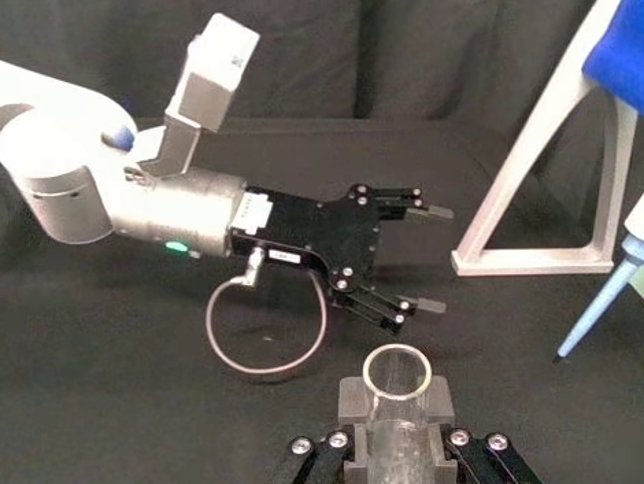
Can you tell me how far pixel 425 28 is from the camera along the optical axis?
0.72 meters

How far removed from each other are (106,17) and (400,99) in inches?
16.14

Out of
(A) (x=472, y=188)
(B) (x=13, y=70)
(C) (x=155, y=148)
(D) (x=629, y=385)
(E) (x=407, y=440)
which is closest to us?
(E) (x=407, y=440)

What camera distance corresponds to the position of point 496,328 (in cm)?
46.5

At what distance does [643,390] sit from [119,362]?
407mm

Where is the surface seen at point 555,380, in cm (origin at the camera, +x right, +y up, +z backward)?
(18.7, -11.1, -42.2)

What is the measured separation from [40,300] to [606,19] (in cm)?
49.8

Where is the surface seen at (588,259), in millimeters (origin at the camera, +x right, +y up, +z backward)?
(268, -18, -527)

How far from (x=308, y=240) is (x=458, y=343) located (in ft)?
0.57

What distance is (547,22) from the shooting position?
2.303 ft

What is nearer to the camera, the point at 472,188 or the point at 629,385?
the point at 629,385

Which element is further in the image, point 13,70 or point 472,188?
point 472,188

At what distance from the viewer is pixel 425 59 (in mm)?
749

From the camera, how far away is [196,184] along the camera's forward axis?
357 millimetres

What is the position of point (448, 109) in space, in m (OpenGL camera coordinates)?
(0.191, 0.200, -0.798)

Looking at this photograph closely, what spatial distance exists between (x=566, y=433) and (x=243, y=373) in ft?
0.79

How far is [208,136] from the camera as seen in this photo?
723 mm

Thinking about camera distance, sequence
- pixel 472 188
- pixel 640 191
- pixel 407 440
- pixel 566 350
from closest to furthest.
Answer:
pixel 407 440
pixel 566 350
pixel 472 188
pixel 640 191

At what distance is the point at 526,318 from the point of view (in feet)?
1.56

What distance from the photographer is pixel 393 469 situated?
141 millimetres

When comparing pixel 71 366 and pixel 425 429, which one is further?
pixel 71 366

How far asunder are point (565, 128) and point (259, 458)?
666mm

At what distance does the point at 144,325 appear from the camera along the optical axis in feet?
1.46
